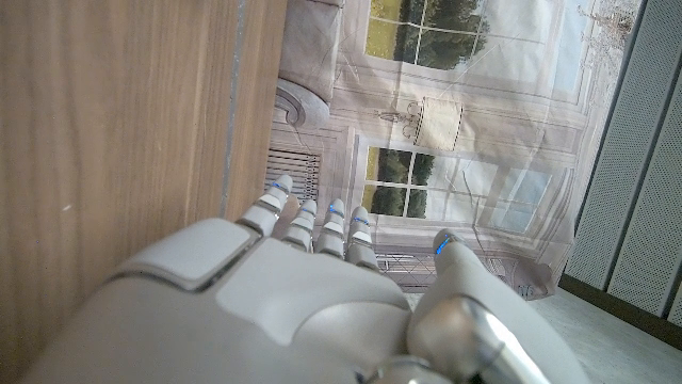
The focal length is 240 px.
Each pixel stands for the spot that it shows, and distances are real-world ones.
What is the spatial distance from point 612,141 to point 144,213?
179.4 centimetres

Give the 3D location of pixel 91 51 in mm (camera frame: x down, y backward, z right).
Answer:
(-65, -113, -121)

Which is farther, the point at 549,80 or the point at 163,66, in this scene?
the point at 549,80

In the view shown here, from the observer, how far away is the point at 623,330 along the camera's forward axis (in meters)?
0.997

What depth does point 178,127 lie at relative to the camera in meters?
0.191

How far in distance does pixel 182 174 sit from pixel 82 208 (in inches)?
3.57

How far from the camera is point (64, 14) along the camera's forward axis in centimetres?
10.0

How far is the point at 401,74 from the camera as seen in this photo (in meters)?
0.570

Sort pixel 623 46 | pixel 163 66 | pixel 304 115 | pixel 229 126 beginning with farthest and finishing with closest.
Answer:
pixel 623 46
pixel 304 115
pixel 229 126
pixel 163 66

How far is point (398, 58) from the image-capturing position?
56.2cm

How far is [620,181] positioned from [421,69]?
4.184 feet

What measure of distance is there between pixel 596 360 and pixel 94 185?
124.8cm

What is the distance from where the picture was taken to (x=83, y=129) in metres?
0.115

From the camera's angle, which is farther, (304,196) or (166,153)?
(304,196)

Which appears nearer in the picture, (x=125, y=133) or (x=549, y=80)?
(x=125, y=133)

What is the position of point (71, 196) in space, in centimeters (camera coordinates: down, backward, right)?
(-0.2, -11.4, -13.2)

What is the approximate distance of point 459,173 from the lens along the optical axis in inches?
25.63

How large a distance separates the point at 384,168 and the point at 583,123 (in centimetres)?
53.0

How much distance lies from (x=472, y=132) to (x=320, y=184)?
416 mm

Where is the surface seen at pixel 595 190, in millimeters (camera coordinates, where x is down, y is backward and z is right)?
(-47, -1216, 1282)

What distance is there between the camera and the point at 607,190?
1167 mm

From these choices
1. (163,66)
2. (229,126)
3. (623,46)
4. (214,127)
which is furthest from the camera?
(623,46)

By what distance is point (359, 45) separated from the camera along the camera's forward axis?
0.551 m
